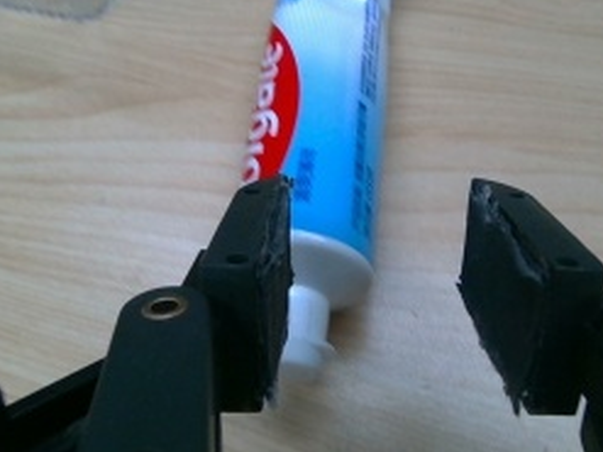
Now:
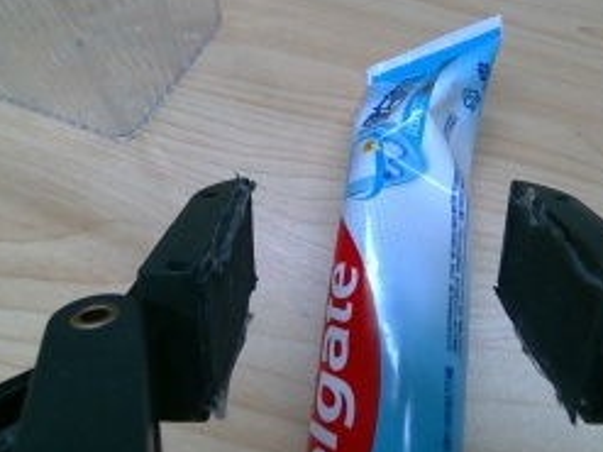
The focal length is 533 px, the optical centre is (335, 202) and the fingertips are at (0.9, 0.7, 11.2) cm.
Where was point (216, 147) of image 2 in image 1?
[169, 21]
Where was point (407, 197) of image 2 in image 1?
[327, 2]
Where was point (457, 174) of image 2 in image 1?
out of view
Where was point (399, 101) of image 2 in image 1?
out of view
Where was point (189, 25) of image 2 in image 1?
out of view
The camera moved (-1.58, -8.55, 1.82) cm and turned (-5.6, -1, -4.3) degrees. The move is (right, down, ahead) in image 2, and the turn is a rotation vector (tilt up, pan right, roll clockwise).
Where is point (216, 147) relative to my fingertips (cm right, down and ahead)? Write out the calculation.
In image 1: (169, 21)
Lens distortion: small
Without the rotation = (169, 21) rotated by (5.6, 1, 4.3) degrees = (189, -50)
Shift in y = -50 - 147 = -197 px
Pixels from centre = -50 - 202 = -252 px
Depth = (focal length * move down - pixels from centre * move ahead) / shift = (533 * (-8.55) - (-252) * 1.82) / (-197) = (-4557.15 - (-458.64)) / (-197) = -4098.51 / (-197) = 20.8 cm
Right of the camera = (x - centre x) * depth / focal length = (216 - 335) * 20.8 / 533 = -4.6 cm
Down from the camera = (y - centre y) * depth / focal length = (147 - 202) * 20.8 / 533 = -2.1 cm
Offset = (right, down, depth) - fingertips = (-4.6, -2.1, 20.8) - (0.9, 0.7, 11.2) = (-5.5, -2.8, 9.6) cm
Would closing now pinch that exact spot? no
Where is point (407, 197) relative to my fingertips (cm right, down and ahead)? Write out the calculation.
In image 1: (327, 2)
Lens distortion: small
Without the rotation = (327, 2) rotated by (5.6, 1, 4.3) degrees = (354, -60)
Shift in y = -60 - 197 = -257 px
Pixels from centre = -60 - 202 = -262 px
Depth = (focal length * move down - pixels from centre * move ahead) / shift = (533 * (-8.55) - (-262) * 1.82) / (-257) = (-4557.15 - (-476.84)) / (-257) = -4080.31 / (-257) = 15.9 cm
Right of the camera = (x - centre x) * depth / focal length = (407 - 335) * 15.9 / 533 = 2.1 cm
Down from the camera = (y - centre y) * depth / focal length = (197 - 202) * 15.9 / 533 = -0.1 cm
Offset = (right, down, depth) - fingertips = (2.1, -0.1, 15.9) - (0.9, 0.7, 11.2) = (1.2, -0.8, 4.7) cm
Would closing now pinch that exact spot? no
